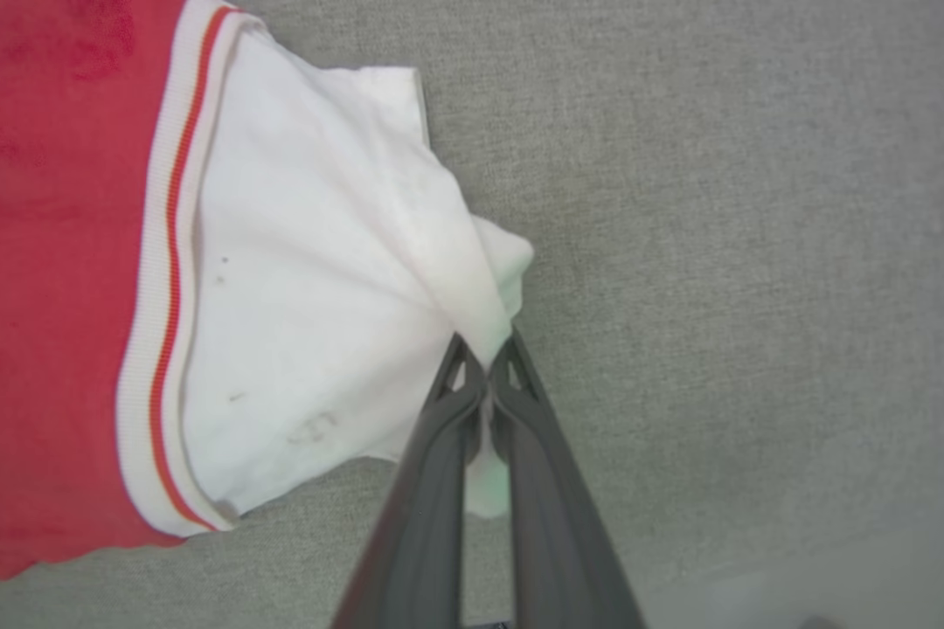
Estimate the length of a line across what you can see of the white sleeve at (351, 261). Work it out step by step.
True size ≈ 12.5 cm
Edge pixels: (299, 485), (398, 67)
Size in pixels = √((398 − 299)² + (485 − 67)²) = 430 px
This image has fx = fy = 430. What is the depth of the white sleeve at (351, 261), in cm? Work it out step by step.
Depth = focal length × true size / size in pixels = 430 × 12.5 / 430 = 12.5 cm
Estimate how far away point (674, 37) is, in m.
0.137
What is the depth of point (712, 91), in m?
0.137
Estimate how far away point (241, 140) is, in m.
0.115
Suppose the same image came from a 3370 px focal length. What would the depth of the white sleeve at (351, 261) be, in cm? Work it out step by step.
Depth = focal length × true size / size in pixels = 3370 × 12.5 / 430 = 98.0 cm
